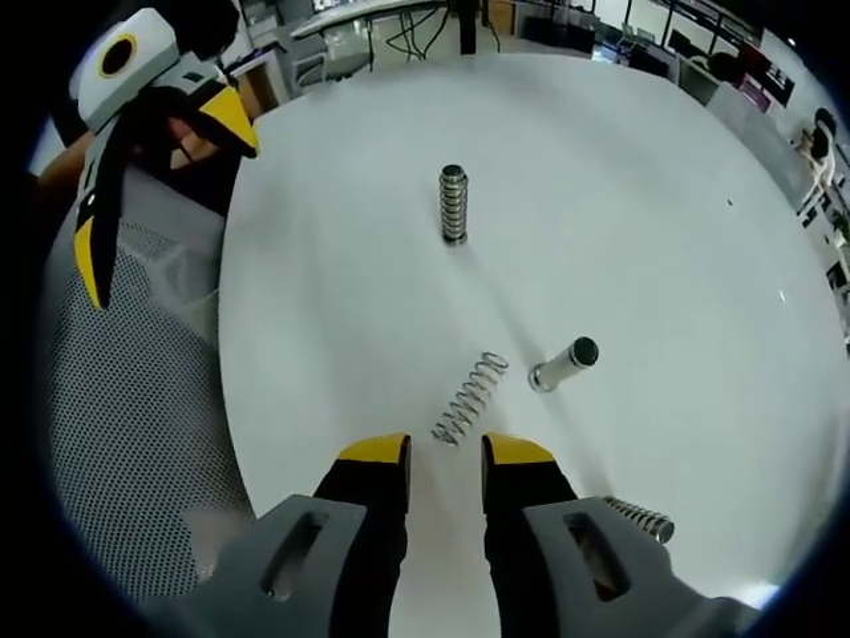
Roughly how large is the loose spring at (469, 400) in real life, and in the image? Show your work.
Physical span ≈ 5.5 cm
Opposite edges: (443, 442), (499, 356)
Span in pixels = √((499 - 443)² + (442 - 356)²) = 103 px
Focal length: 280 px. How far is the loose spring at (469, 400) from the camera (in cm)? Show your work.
Depth = focal length · physical span / span in pixels = 280 · 5.5 / 103 = 15.0 cm
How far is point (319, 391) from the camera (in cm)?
14.9
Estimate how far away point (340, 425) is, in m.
0.140
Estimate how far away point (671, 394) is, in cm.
12.9
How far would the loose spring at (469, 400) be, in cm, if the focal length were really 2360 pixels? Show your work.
Depth = focal length · physical span / span in pixels = 2360 · 5.5 / 103 = 126.0 cm
